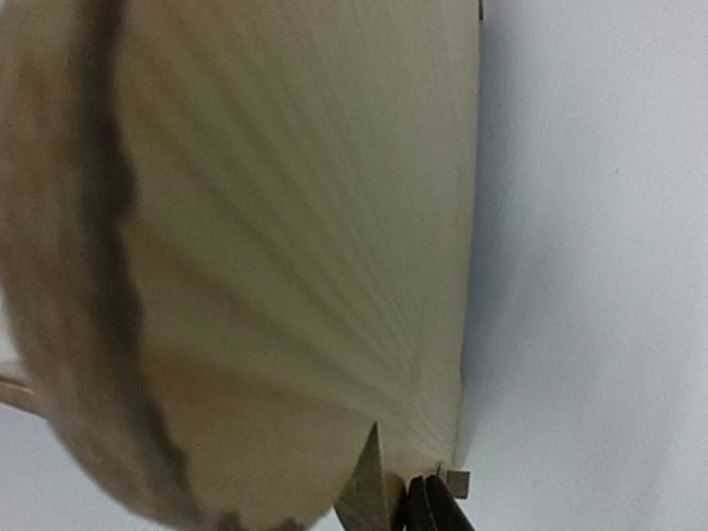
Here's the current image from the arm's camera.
[INFO] depth to the spot at pixel 696,222: 25.4 centimetres
[INFO] depth to the spot at pixel 439,501: 8.3 centimetres
[INFO] depth to the spot at pixel 537,460: 23.0 centimetres
[INFO] depth to the spot at pixel 670,493: 20.6 centimetres
